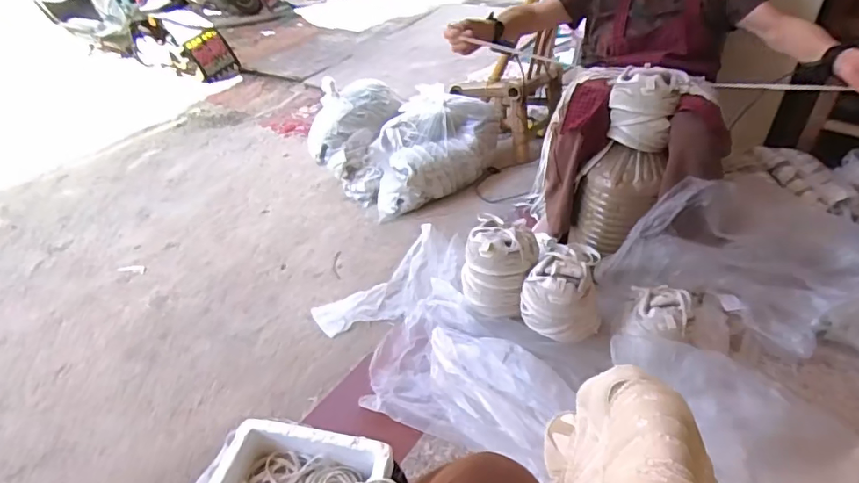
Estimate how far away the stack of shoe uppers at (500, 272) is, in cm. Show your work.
Edges: (493, 214), (493, 317)
Physical size ≈ 23.0 cm
Size in pixels = 317 − 214 = 103 px
Focal length ≈ 520 px
Depth = focal length × physical size ÷ size in pixels = 520 × 23.0 ÷ 103 = 116.1 cm
